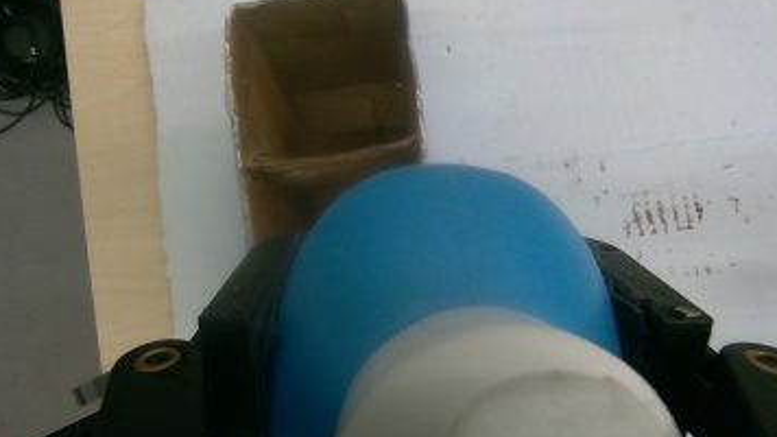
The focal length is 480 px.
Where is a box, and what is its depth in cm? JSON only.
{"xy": [321, 75], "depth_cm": 39.6}
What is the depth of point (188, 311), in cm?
44.2
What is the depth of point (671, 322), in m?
0.076
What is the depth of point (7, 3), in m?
1.128
